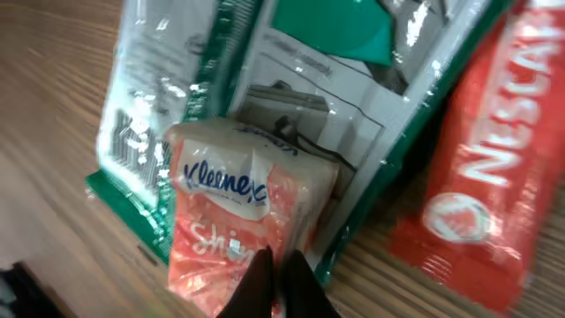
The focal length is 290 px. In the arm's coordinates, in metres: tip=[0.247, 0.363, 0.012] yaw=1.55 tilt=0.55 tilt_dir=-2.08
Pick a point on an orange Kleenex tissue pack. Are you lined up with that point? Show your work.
Orange Kleenex tissue pack: at (238, 212)
Where the gripper would land: (293, 249)
Gap right in the picture ~ -0.009 m
Gap up in the picture ~ 0.020 m
Picture right, in the arm's axes = (cos(yaw), sin(yaw)) = (cos(1.55), sin(1.55)) = (0.021, 1.000)
Picture up, in the arm's axes = (-sin(yaw), cos(yaw)) = (-1.000, 0.021)
Move = gap right * picture right + gap up * picture up = -0.009 * (0.021, 1.000) + 0.020 * (-1.000, 0.021) = (-0.020, -0.009) m
Goal = tip + move = (0.247, 0.363) + (-0.020, -0.009) = (0.227, 0.354) m
Distance to move = sqrt((-0.020)**2 + (-0.009)**2) = 0.022 m
Lined up (within 0.02 m)? 0.022 >= 0.02, so no
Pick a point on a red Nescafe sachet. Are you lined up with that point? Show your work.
Red Nescafe sachet: at (494, 168)
Where the gripper would land: (293, 249)
Gap right in the picture ~ 0.055 m
Gap up in the picture ~ 0.037 m
Picture right, in the arm's axes = (cos(yaw), sin(yaw)) = (cos(1.55), sin(1.55)) = (0.021, 1.000)
Picture up, in the arm's axes = (-sin(yaw), cos(yaw)) = (-1.000, 0.021)
Move = gap right * picture right + gap up * picture up = 0.055 * (0.021, 1.000) + 0.037 * (-1.000, 0.021) = (-0.036, 0.056) m
Goal = tip + move = (0.247, 0.363) + (-0.036, 0.056) = (0.211, 0.419) m
Distance to move = sqrt((-0.036)**2 + 0.056**2) = 0.067 m
Lined up (within 0.02 m)? 0.067 >= 0.02, so no
